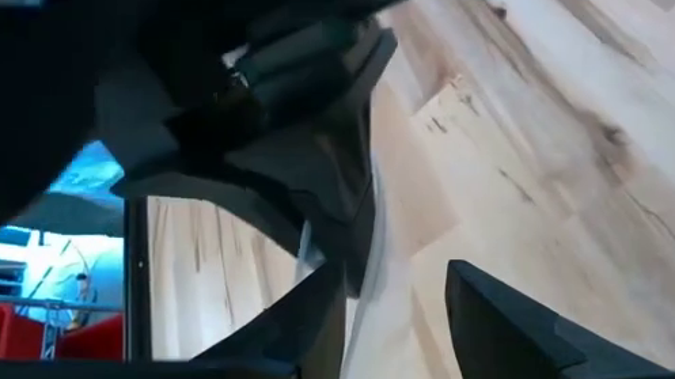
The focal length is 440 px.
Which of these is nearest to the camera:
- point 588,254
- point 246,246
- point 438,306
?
point 588,254

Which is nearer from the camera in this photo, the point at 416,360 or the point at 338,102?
the point at 338,102

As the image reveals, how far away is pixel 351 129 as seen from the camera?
12.3cm

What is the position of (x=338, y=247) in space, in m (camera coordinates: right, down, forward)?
(0.001, 0.017, 0.129)

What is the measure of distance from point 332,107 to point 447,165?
0.171 meters

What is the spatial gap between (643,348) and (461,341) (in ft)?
0.402

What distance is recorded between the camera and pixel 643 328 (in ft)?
0.542

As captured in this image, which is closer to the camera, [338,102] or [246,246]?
[338,102]

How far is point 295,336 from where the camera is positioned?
65 millimetres

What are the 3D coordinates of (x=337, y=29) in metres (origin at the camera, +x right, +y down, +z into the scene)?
(0.000, -0.033, 0.093)

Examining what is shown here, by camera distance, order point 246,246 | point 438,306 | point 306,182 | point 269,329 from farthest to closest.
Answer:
point 246,246, point 438,306, point 306,182, point 269,329

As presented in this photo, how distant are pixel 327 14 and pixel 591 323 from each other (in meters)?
0.169

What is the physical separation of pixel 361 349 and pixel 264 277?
119 millimetres

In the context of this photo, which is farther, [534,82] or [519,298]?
[534,82]

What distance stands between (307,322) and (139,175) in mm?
67

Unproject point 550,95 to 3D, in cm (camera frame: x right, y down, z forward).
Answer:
(10.9, -4.8, 22.1)

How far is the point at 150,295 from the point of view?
1.626 ft

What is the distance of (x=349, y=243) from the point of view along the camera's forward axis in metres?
0.128

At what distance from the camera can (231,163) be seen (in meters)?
0.117

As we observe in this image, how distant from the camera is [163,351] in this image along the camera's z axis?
44.0 centimetres

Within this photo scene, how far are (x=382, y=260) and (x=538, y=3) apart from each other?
0.172m

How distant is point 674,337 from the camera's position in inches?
6.20

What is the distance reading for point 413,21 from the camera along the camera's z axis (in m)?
0.311
